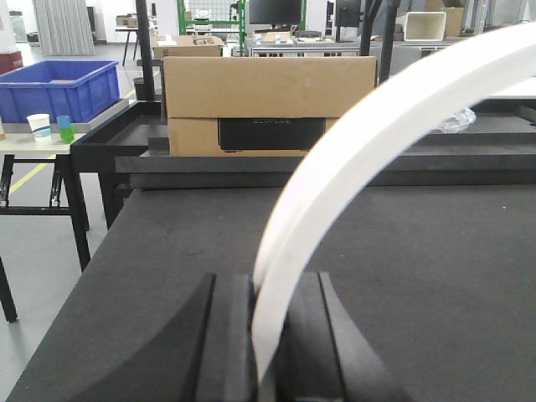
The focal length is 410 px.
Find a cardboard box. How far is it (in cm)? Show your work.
Location: (272, 112)
Edge pixels: (270, 58), (270, 155)
Apparent size = 155 - 58 = 97 px
Physical size ≈ 20.6 cm
Depth = focal length · physical size / apparent size = 410 · 20.6 / 97 = 87.1 cm
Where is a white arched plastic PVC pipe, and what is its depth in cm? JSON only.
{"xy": [477, 67], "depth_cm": 7.2}
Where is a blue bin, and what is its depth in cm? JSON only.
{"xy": [77, 88], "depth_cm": 132.7}
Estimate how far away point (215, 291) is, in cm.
9.4
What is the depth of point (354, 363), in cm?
7.2
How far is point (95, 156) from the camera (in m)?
1.215
